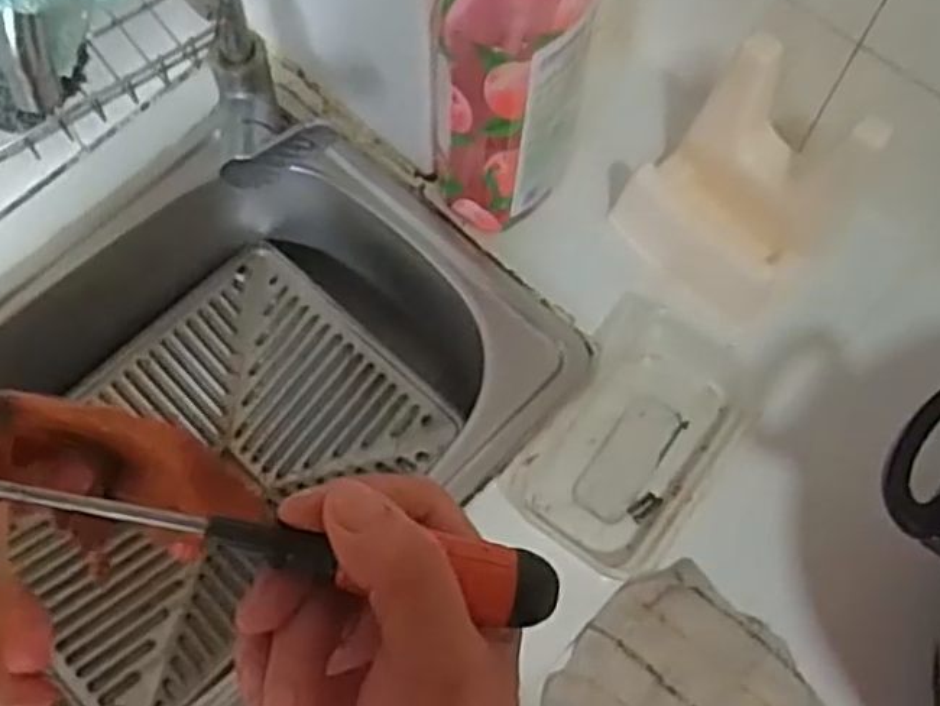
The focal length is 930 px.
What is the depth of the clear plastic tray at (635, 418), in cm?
66.5
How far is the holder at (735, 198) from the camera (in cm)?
66.2
